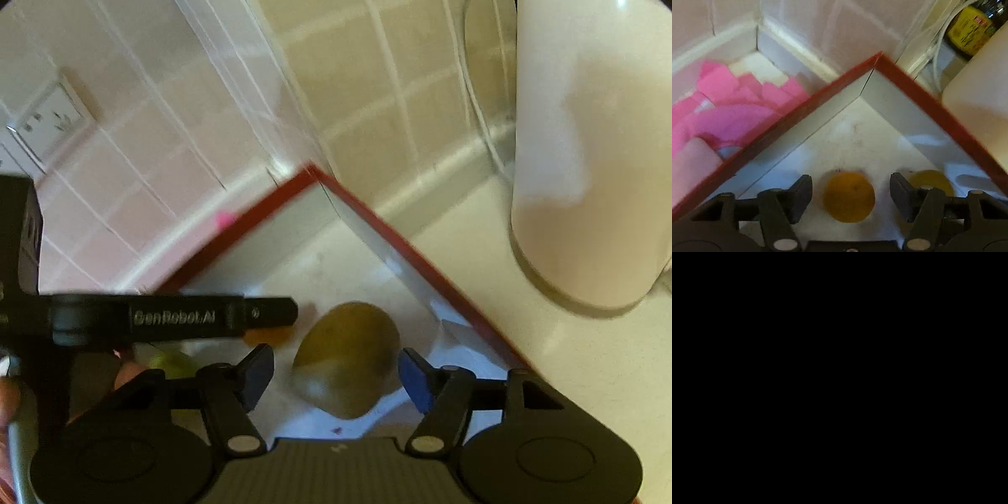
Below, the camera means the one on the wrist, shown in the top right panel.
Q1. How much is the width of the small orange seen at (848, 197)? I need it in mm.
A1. 41 millimeters

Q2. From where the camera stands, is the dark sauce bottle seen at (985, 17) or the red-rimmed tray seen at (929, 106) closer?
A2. the red-rimmed tray

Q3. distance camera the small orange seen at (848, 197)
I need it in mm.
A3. 163 millimeters

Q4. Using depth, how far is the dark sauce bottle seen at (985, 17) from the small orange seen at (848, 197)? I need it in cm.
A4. 36.3 centimeters

